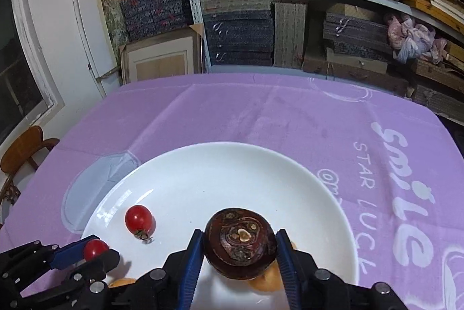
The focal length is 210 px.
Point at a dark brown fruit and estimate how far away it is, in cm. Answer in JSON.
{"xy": [239, 238], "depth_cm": 10.7}
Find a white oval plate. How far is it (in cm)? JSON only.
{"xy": [185, 185], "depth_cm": 23.1}
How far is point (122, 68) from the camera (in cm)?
111.7
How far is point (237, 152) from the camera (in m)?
0.23
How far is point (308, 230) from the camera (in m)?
0.18
